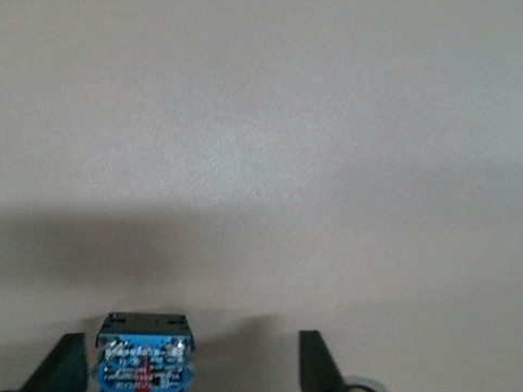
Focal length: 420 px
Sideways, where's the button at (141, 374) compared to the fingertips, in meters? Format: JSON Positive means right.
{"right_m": -0.017}
